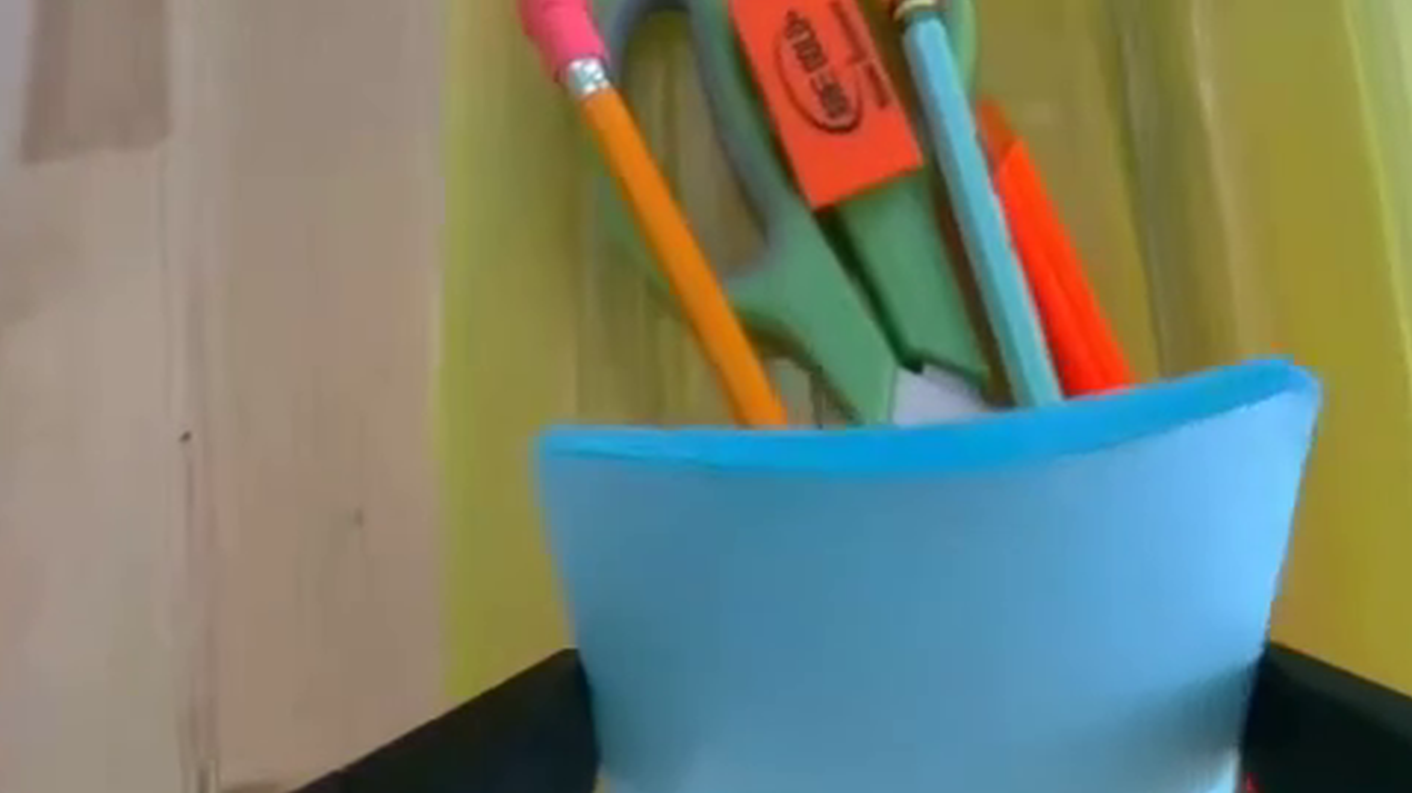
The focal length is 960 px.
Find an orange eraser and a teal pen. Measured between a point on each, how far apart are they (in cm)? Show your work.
Orange eraser: at (838, 110), depth ≈ 15.7 cm
Teal pen: at (1003, 284), depth ≈ 15.5 cm
Difference in the image plane ≈ 4.0 cm
Depth difference = 15.7 − 15.5 = 0.2 cm
Straight-line distance = √(difference in the image plane² + depth difference²) = √(4.0² + 0.2²) = 4.0 cm
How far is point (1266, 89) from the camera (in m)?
0.173
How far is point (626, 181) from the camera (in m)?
0.160
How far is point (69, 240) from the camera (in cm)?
18.1
